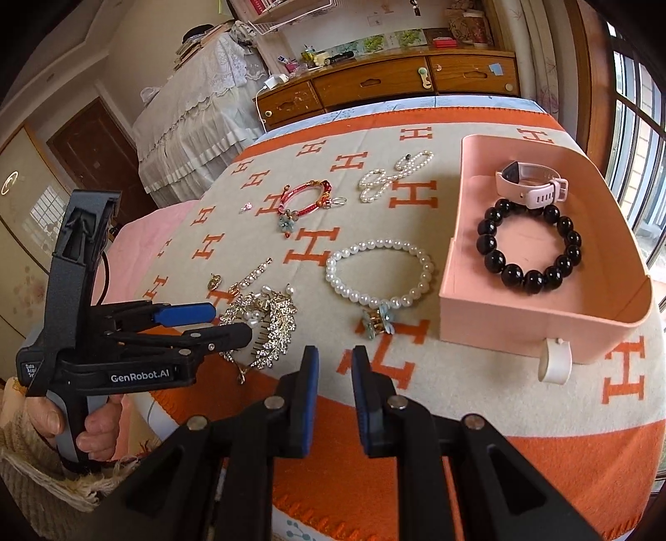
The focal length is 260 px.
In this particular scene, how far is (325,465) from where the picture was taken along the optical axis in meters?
0.121

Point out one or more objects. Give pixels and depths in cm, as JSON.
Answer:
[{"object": "pink tray", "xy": [520, 329], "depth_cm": 9.6}]

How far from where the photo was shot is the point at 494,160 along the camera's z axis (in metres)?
0.181

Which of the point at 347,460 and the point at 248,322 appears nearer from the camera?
the point at 347,460

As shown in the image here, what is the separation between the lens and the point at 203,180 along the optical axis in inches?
55.90

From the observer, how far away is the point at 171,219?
865 millimetres

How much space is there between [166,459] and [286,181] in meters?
0.349

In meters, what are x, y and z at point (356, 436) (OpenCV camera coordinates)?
(0.013, 0.084, 0.126)

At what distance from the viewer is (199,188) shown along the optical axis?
4.896ft

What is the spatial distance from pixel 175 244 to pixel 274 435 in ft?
1.370

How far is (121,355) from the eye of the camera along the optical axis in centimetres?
9.5

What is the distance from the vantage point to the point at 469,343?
5.00 inches

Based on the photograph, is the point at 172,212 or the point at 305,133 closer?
the point at 305,133

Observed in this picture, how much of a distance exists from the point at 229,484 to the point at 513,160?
280mm

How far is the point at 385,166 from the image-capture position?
0.267m

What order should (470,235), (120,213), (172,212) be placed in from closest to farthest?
(470,235) → (172,212) → (120,213)

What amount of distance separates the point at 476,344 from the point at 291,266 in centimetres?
16.3

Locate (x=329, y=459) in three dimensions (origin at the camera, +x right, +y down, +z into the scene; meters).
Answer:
(-0.003, 0.099, 0.122)
